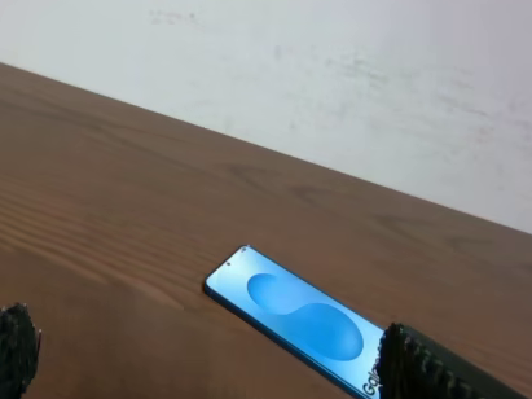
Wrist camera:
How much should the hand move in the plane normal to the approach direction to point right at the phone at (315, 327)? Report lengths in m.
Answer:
0.085 m right, 0.166 m down
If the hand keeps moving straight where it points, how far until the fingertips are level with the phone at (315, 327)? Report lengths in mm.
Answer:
181 mm
